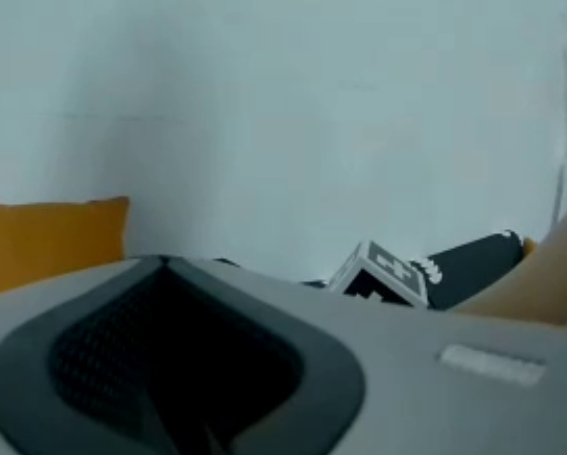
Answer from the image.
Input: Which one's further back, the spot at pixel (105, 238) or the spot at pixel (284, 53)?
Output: The spot at pixel (284, 53).
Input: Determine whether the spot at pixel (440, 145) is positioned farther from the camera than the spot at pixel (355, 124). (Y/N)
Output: Y.
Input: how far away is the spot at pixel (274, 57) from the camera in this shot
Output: Around 48.5 centimeters.
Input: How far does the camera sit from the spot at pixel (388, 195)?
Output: Around 69.2 centimeters.
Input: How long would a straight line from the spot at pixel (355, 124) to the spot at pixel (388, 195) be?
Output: Around 17.2 centimeters.
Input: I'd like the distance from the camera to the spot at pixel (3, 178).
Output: Around 33.8 centimeters.
